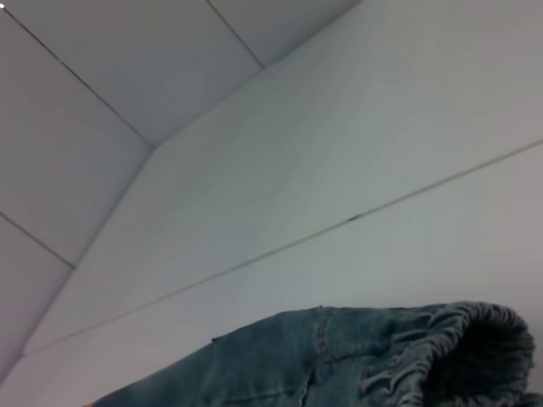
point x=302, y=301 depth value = 16.7 inches
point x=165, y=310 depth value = 23.6 inches
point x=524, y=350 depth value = 9.6 inches
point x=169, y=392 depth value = 17.2 inches
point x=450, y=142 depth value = 17.0 inches
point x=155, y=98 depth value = 44.4 inches
